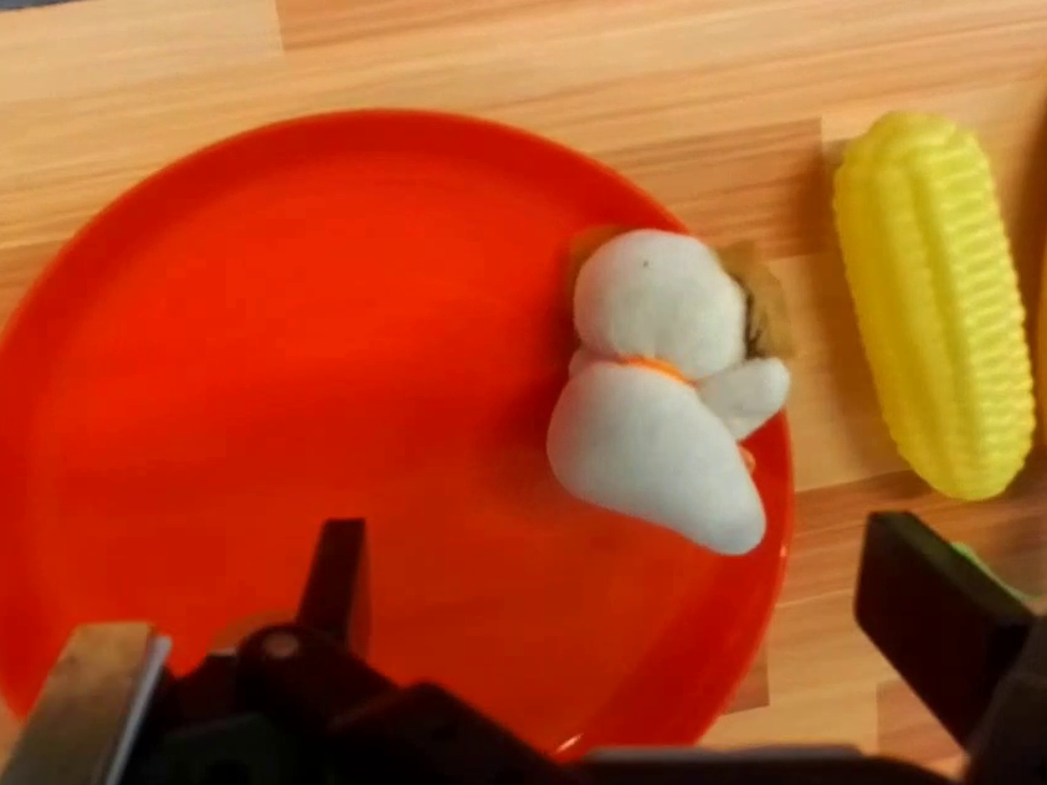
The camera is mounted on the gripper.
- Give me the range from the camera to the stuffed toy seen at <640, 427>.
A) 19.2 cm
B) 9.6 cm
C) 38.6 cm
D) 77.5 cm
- A
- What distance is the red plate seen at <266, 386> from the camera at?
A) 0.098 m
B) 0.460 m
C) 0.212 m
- C
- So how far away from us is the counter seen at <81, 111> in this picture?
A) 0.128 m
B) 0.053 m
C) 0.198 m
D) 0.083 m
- C
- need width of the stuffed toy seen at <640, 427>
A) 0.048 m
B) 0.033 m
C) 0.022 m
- A
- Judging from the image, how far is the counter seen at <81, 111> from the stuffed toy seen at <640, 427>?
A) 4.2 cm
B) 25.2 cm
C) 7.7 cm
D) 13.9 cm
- D
